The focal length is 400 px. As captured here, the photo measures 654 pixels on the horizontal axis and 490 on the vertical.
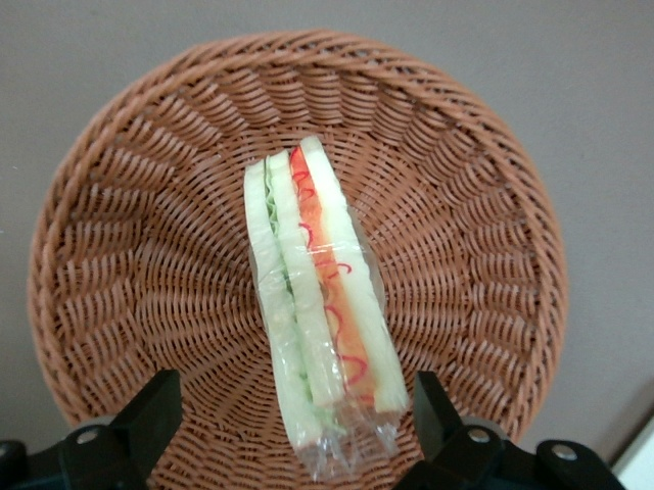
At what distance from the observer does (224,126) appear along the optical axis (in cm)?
22.9

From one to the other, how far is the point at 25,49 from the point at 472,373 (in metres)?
0.344

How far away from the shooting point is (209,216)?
0.818ft

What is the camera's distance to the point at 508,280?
0.762 feet

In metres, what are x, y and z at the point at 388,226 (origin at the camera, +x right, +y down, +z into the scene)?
(0.037, -0.015, 0.248)

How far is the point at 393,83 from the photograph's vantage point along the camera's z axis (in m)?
0.197

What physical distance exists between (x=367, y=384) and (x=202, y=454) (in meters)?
0.170

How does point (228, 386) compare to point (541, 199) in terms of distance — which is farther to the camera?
point (228, 386)

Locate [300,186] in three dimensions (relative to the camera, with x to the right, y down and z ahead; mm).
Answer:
(-14, -31, 190)

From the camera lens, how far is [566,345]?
0.281 metres

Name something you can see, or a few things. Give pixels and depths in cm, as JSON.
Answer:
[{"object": "basket", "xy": [133, 255], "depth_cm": 25.2}]

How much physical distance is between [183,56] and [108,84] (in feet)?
0.288

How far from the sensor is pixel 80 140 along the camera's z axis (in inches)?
7.87

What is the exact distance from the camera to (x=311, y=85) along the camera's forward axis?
8.31 inches

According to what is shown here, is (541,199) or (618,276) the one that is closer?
(541,199)

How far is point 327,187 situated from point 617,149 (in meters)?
0.207

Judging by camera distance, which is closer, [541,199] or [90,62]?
[541,199]

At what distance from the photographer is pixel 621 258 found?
27.1 centimetres
